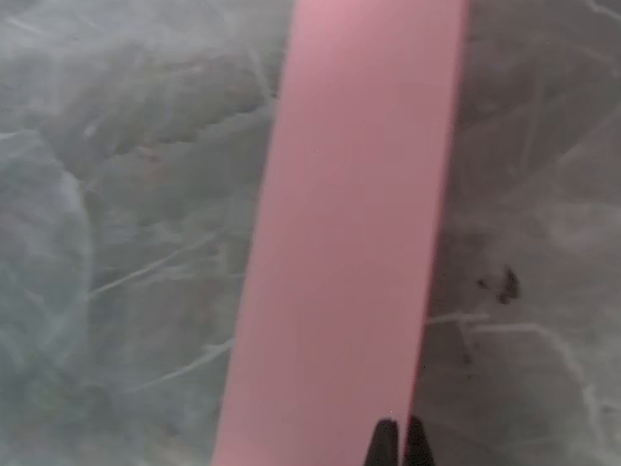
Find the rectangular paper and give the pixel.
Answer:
(363, 188)

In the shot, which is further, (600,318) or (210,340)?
(210,340)

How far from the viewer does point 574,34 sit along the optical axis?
10.3 centimetres

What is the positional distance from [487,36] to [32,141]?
0.666ft

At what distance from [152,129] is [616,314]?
175 mm

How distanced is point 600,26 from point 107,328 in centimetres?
20.1

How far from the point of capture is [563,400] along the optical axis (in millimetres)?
103

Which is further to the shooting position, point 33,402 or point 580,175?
point 33,402

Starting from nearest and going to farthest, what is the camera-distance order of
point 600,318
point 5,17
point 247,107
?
point 600,318 → point 247,107 → point 5,17

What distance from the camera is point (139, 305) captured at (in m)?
0.182

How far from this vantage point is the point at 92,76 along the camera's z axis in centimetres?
20.3

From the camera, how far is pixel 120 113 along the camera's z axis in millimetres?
193

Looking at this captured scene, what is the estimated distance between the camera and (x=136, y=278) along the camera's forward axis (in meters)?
0.184

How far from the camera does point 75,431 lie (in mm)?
196

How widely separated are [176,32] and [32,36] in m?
0.088

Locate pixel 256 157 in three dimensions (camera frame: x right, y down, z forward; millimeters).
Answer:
(-18, -26, 157)

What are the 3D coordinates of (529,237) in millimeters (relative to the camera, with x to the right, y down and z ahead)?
(61, 2, 108)

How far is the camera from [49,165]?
0.213 meters
